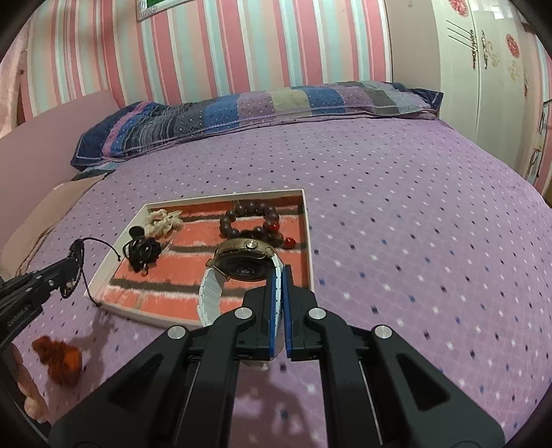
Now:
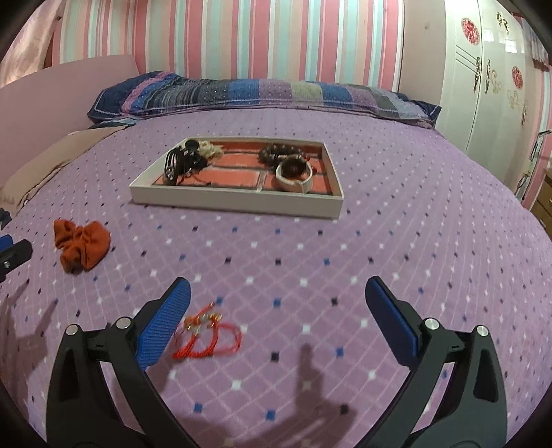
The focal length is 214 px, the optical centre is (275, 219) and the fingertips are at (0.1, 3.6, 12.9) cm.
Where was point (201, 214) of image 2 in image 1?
[153, 333]
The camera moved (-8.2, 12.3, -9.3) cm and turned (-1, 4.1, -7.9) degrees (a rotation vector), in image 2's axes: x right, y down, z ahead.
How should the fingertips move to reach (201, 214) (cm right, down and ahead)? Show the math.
Match in image 1: (153, 333)
Lens distortion: too large to triangulate
Depth by eye ≈ 28.7 cm
Right of the camera ≈ -10.3 cm
Down from the camera ≈ -0.7 cm
Offset = (right, down, depth) - fingertips = (-10.3, -0.7, 28.7) - (0.1, 3.6, 12.9) = (-10.4, -4.3, 15.8) cm
If I closed now, would that point be between the fingertips? no
